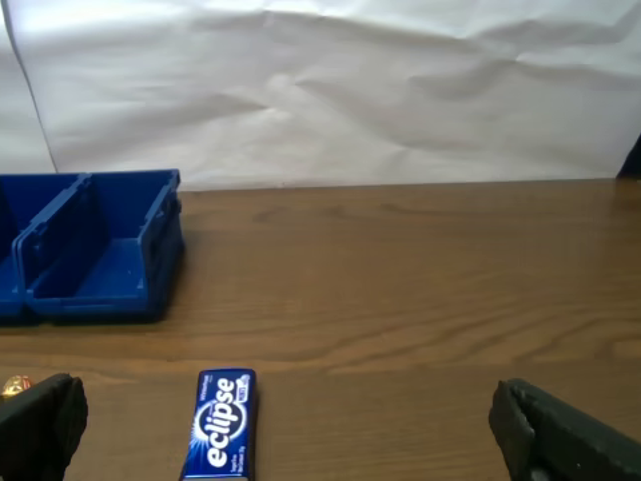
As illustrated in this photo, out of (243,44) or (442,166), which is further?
(442,166)

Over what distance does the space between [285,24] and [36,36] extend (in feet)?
0.954

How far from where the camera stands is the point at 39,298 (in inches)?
13.20

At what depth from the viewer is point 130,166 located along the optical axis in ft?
1.907

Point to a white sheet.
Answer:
[322,80]

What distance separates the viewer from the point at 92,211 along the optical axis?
0.437m

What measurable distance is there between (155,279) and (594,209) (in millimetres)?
547

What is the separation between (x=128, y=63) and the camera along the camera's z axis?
516 mm

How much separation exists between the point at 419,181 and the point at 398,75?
156 mm

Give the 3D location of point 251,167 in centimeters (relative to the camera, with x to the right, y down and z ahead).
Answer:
(-9.7, -10.1, 60.6)

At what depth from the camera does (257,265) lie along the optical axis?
17.74 inches

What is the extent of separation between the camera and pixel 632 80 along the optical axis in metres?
0.596

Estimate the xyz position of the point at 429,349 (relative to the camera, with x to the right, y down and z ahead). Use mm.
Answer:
(86, 87, 352)

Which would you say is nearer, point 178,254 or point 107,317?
point 107,317

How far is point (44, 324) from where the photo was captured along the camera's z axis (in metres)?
0.362

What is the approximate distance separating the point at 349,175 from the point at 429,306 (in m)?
0.283

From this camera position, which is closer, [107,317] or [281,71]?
[107,317]

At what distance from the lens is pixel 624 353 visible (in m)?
0.354
